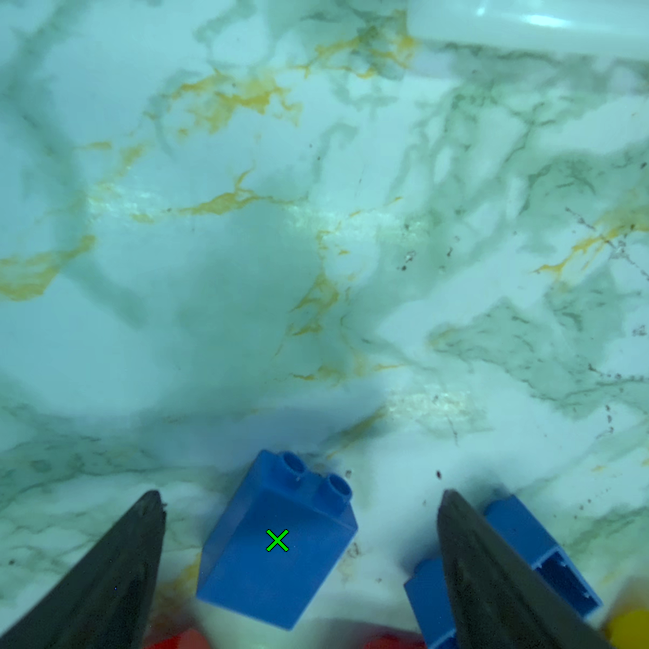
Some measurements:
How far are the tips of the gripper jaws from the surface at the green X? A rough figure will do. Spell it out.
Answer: one centimetre
